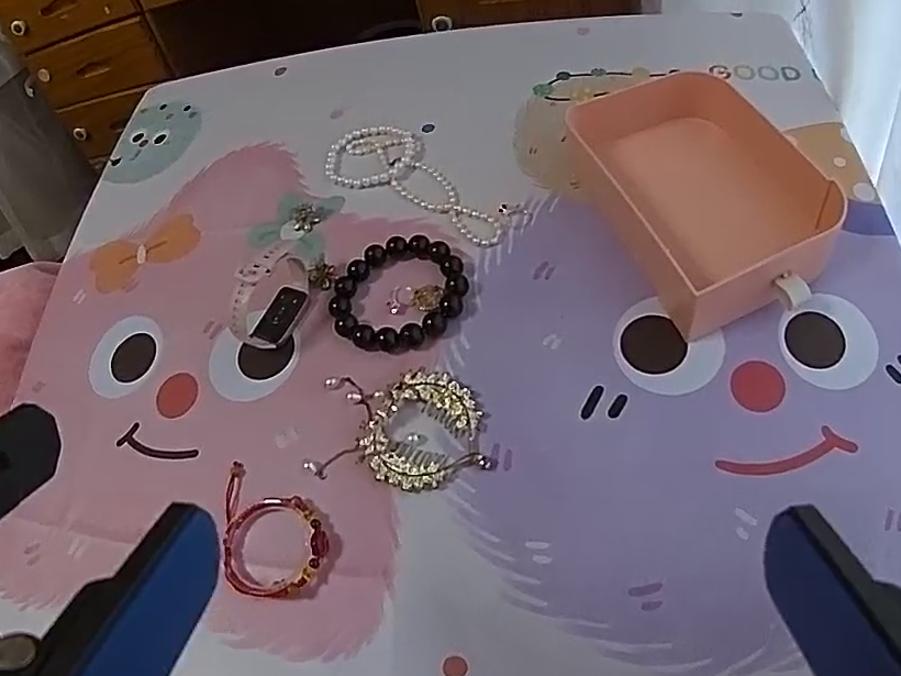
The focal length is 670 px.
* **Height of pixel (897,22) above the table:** 87 mm
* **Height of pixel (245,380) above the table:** 0 mm
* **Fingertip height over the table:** 219 mm
